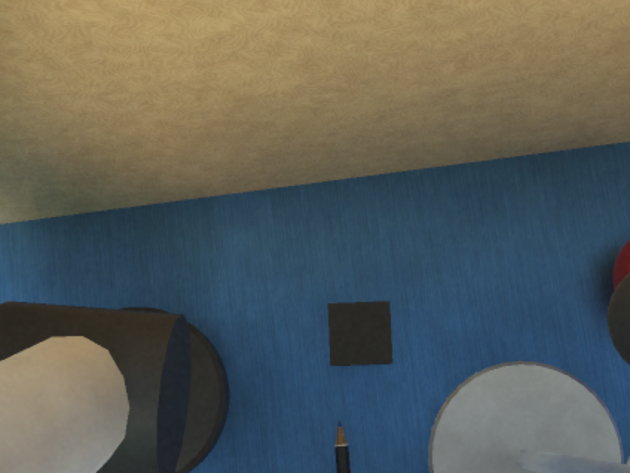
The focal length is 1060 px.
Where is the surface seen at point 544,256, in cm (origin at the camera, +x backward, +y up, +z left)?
(-86.8, -1.6, -18.8)

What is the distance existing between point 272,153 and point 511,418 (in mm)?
281

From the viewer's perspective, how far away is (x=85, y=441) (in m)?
0.540

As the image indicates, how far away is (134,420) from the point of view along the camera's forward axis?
631 millimetres

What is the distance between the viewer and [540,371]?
0.839m

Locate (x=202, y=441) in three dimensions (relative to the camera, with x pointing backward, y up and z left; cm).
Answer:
(-82.1, -15.8, 8.7)

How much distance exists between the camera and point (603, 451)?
32.51 inches

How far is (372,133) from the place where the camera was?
0.758 m

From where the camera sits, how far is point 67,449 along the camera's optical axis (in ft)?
1.680

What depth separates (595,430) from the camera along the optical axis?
0.829 m

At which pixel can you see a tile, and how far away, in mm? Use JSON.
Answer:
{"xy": [360, 333], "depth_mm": 856}

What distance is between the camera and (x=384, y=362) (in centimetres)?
85.2

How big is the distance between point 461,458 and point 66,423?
399mm
